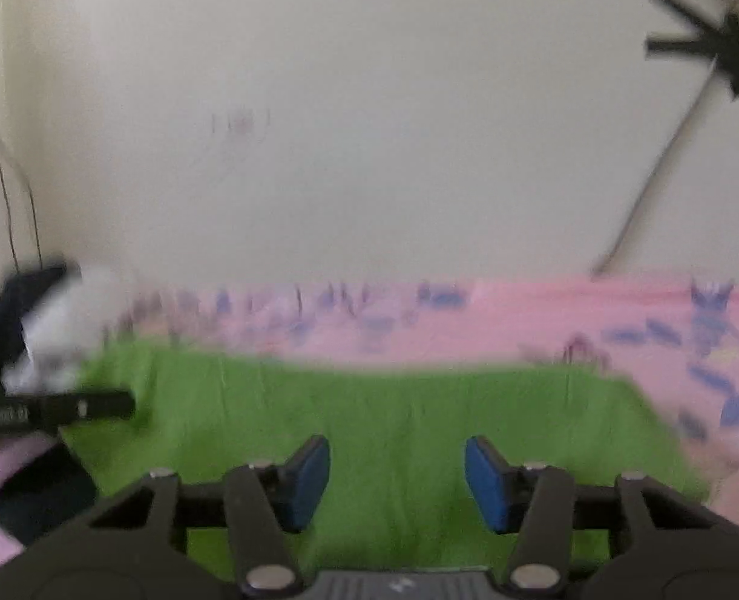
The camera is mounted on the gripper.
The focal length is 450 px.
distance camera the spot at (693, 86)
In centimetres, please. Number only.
30.3
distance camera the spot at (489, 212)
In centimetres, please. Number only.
44.3
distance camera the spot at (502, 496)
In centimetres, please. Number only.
9.4
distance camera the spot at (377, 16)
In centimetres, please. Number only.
38.6
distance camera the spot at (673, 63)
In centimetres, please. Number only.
30.2
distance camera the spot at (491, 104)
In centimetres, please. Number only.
39.1
